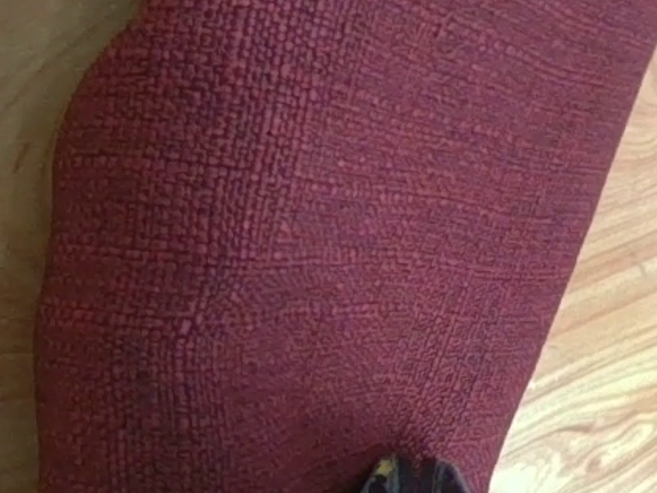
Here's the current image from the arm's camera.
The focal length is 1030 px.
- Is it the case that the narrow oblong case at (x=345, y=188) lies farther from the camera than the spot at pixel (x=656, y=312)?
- no
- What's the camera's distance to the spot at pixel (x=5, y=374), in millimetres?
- It's roughly 116 millimetres from the lens.
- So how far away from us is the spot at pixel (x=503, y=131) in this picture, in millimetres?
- The spot at pixel (x=503, y=131) sits about 146 millimetres away.
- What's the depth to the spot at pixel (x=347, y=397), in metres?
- About 0.136 metres.
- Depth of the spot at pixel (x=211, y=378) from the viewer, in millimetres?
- 117 millimetres from the camera.
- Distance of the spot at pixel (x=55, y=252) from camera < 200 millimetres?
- yes
